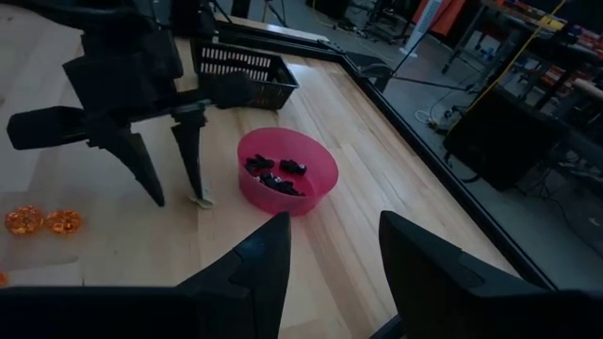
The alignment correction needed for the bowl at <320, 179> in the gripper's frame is 1 centimetre to the right and 9 centimetres down.
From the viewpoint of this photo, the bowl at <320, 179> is 39 centimetres away.
